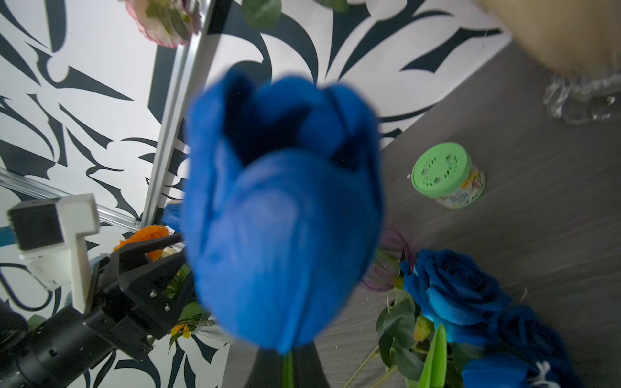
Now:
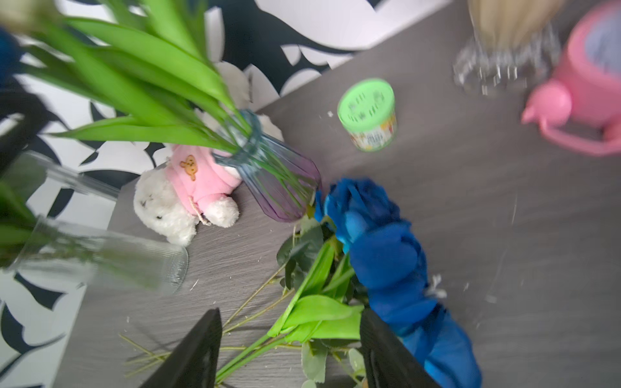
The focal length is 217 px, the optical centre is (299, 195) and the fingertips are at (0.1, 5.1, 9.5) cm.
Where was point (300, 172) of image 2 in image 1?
[384, 245]
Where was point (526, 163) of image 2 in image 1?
out of view
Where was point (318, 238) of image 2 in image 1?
[408, 313]
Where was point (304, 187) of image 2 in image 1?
[391, 256]
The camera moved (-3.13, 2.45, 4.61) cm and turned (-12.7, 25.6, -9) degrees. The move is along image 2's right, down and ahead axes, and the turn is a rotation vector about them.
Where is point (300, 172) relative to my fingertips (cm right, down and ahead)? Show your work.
Match in image 1: (384, 245)
Lens distortion: small, but non-square pixels can throw off triangulation
Depth by eye ≈ 25.2 cm
Right of the camera ≈ 0.2 cm
Down from the camera ≈ -2.5 cm
Offset = (right, down, depth) − fingertips = (0.2, -2.5, 25.2) − (0.1, 5.1, 9.5) = (0.1, -7.6, 15.7) cm
Between the fingers? no
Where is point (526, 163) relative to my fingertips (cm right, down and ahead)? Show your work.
Match in image 1: out of view, so can't triangulate
Depth by eye ≈ 20.9 cm
Right of the camera ≈ 21.9 cm
Down from the camera ≈ -2.9 cm
Offset = (right, down, depth) − fingertips = (21.9, -2.9, 20.9) − (0.1, 5.1, 9.5) = (21.8, -8.0, 11.4) cm
Between the fingers? no
